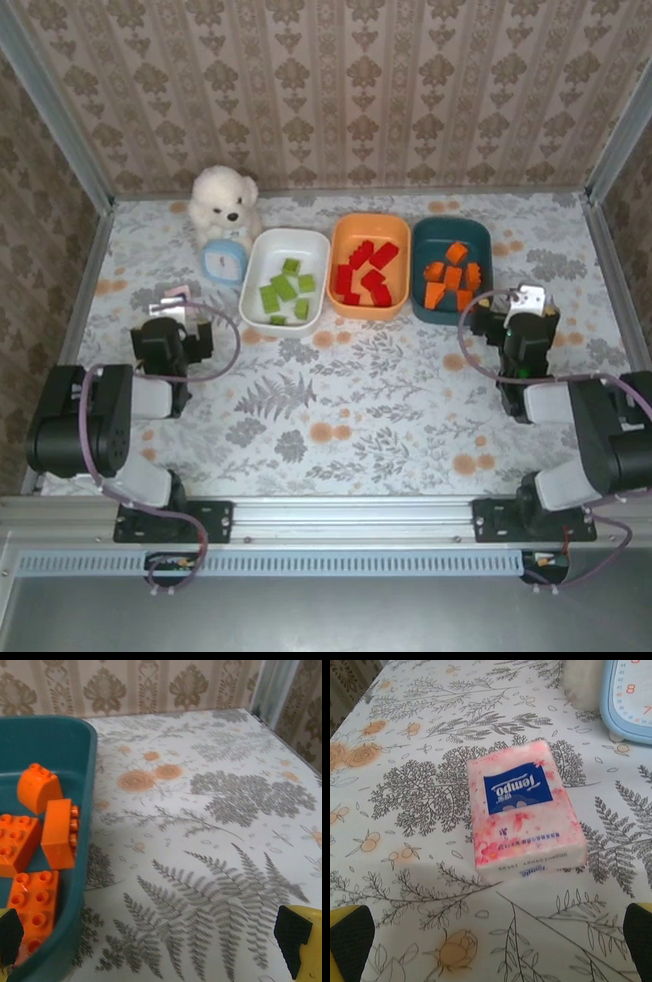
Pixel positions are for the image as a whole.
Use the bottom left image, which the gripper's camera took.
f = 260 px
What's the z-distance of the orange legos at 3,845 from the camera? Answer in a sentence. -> The orange legos at 3,845 appears at a camera distance of 19.0 cm.
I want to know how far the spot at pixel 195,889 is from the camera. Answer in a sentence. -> The picture puts the spot at pixel 195,889 at a depth of 19.9 cm.
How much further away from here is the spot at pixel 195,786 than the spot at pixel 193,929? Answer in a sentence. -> Seen from the camera, the spot at pixel 195,786 lies further off than the spot at pixel 193,929 by about 11.2 cm.
